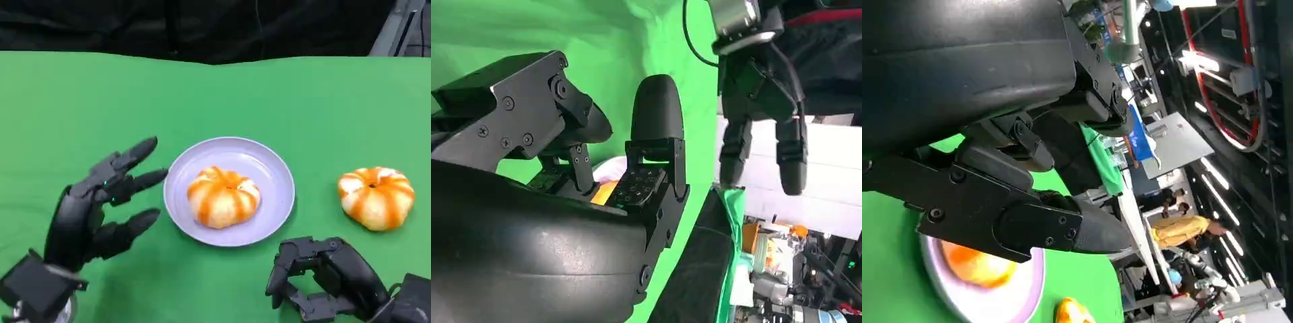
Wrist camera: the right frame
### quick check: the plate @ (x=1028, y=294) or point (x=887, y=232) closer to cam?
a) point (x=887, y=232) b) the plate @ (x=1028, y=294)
a)

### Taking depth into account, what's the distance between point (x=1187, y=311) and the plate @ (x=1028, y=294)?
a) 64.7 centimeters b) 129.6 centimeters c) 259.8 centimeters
c)

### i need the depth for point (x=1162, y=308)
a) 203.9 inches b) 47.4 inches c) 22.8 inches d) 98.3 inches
d)

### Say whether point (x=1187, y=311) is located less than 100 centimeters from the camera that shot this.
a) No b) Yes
a)

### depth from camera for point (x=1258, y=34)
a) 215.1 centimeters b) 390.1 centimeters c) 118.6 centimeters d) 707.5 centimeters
b)

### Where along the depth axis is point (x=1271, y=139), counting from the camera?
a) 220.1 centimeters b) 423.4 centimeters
b)

